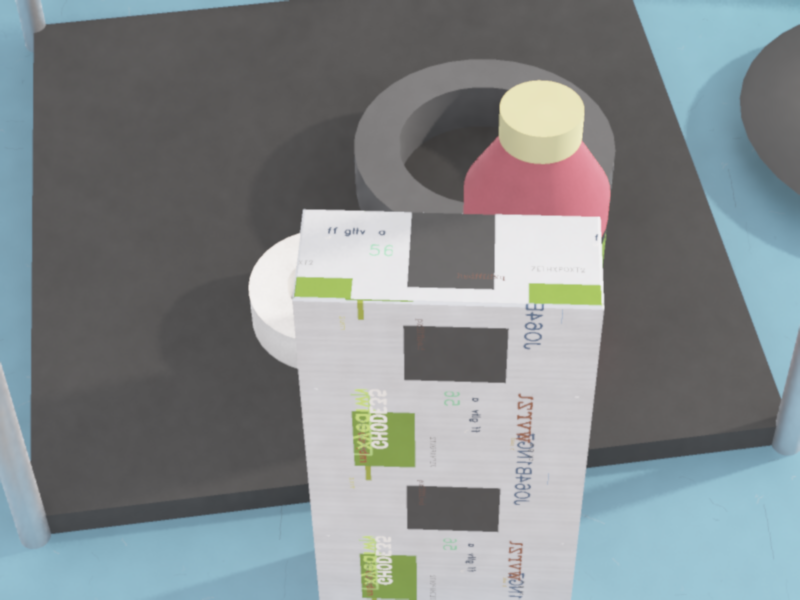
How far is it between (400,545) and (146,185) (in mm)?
258

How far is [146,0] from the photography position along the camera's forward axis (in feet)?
2.884

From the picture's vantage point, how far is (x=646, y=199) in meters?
0.758

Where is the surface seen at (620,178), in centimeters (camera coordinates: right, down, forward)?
(10.0, -5.5, 76.8)

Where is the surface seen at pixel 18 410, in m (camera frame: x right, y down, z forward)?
(-0.157, 0.046, 0.699)

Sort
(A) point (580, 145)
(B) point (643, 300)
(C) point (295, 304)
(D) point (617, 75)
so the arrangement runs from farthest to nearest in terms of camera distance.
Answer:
(D) point (617, 75)
(B) point (643, 300)
(A) point (580, 145)
(C) point (295, 304)

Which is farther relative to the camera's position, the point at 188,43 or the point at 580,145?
the point at 188,43

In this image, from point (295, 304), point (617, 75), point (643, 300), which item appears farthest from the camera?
point (617, 75)

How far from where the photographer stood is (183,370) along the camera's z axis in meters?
0.696

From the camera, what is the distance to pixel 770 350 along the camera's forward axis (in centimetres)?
71.5

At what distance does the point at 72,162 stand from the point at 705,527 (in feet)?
1.092

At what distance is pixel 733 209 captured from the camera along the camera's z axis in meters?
0.771

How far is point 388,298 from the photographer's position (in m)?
0.490

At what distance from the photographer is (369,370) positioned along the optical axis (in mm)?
513

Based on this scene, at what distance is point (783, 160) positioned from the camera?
77.3cm

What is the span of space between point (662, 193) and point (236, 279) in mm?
195

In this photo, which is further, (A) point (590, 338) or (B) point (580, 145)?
(B) point (580, 145)

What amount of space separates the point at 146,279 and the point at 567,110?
0.720ft

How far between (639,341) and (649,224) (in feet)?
0.225

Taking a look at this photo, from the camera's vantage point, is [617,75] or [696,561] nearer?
[696,561]

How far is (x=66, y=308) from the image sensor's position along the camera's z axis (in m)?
0.720

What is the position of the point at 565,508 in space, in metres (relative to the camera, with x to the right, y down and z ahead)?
(0.055, 0.069, 0.562)

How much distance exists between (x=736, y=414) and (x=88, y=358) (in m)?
0.265
